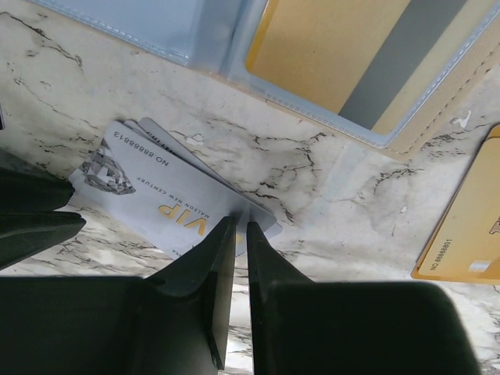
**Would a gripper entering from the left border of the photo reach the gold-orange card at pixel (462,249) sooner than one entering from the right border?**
No

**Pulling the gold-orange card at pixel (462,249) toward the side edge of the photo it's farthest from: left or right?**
Left

